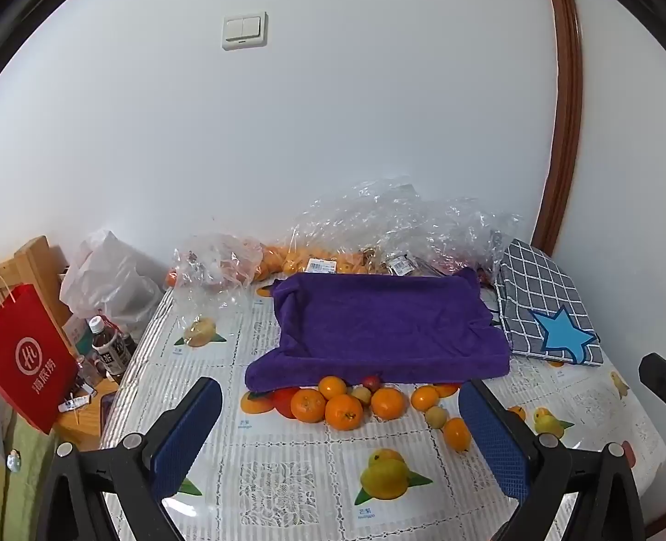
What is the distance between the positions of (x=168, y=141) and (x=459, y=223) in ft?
2.089

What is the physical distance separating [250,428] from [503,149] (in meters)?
0.780

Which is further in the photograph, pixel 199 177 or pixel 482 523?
pixel 199 177

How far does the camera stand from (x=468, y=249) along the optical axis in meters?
0.530

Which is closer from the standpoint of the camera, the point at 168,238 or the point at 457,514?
the point at 457,514

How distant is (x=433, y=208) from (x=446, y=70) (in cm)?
33.3

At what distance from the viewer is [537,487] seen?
3.9 centimetres

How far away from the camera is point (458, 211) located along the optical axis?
470 mm

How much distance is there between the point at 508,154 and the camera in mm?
583

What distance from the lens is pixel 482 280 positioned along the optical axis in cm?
56.2

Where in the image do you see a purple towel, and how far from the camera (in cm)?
(378, 329), 43.9 cm

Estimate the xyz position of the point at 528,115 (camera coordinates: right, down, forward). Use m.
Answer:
(0.498, -0.423, 0.526)

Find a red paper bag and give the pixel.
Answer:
(23, 357)

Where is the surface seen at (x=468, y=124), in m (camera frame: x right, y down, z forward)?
(0.309, -0.351, 0.545)

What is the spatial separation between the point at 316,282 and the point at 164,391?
316 mm

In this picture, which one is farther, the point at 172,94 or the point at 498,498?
the point at 172,94

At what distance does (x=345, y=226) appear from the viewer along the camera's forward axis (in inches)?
23.33

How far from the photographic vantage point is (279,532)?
179mm

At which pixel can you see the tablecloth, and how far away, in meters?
(300,482), 0.230 meters

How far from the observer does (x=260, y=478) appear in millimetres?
230
